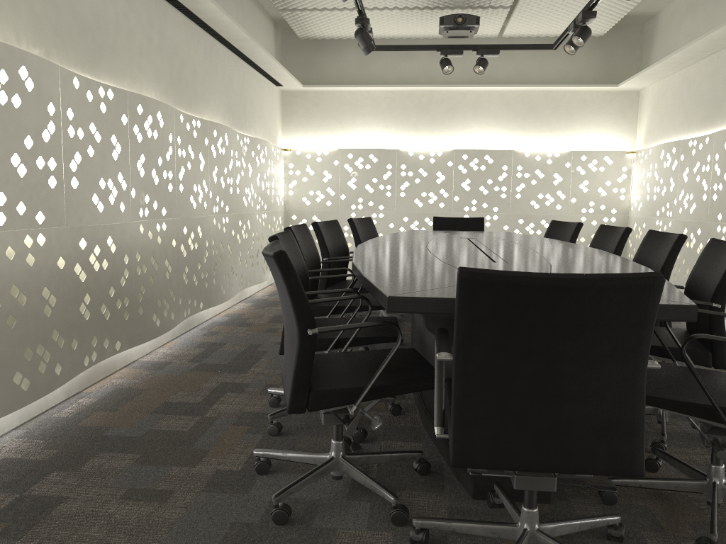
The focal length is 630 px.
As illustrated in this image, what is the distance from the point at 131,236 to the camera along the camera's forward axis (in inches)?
126

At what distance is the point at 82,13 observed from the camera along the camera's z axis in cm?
281

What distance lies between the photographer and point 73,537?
164 centimetres

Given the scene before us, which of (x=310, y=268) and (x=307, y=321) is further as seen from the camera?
(x=310, y=268)

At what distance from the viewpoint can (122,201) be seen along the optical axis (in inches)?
121

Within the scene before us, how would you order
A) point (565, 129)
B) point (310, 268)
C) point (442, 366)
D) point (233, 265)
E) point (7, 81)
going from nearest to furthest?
point (442, 366)
point (7, 81)
point (310, 268)
point (233, 265)
point (565, 129)

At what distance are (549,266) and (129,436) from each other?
1.67 m

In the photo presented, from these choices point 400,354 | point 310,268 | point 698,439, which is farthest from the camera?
point 310,268

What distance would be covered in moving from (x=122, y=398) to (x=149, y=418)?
315mm

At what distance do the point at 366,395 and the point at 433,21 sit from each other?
4.79 meters

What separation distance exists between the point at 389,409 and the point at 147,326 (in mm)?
1526

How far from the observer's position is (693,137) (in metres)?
5.08

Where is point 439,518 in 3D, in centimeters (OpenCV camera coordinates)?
(19, 63, 160)

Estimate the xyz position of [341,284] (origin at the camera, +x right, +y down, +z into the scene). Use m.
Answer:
(-0.13, 0.07, 3.77)

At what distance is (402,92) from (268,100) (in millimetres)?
1428

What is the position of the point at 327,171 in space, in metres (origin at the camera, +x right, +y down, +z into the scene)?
(-0.39, -1.08, 6.79)

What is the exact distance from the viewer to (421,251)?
2.90 metres

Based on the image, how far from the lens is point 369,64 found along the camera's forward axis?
21.7ft

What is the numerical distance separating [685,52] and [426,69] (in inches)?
102

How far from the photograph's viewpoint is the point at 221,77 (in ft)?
15.6

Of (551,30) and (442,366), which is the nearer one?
(442,366)

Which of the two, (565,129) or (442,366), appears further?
(565,129)

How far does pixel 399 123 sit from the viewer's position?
6658 millimetres
